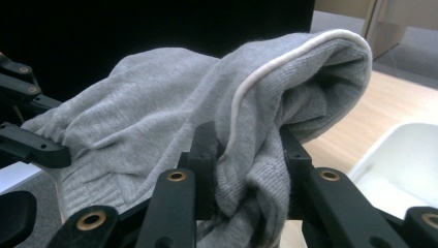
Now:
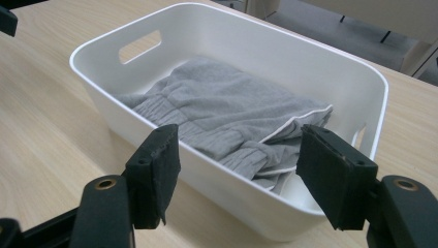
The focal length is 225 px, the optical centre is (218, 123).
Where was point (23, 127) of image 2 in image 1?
out of view
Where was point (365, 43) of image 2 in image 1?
out of view
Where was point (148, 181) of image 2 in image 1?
on the gripper
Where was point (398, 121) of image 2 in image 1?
out of view
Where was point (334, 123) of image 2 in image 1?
out of view
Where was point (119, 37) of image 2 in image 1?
hidden
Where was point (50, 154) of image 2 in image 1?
out of view
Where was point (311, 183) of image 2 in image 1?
on the gripper
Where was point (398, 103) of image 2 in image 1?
out of view
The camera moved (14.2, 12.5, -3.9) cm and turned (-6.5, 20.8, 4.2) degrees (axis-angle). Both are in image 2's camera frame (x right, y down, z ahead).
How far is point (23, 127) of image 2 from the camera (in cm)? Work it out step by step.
In image 1: out of view, so can't triangulate
Depth ≈ 26.9 cm
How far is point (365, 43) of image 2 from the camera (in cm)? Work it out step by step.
In image 1: out of view, so can't triangulate
Depth ≈ 200.6 cm
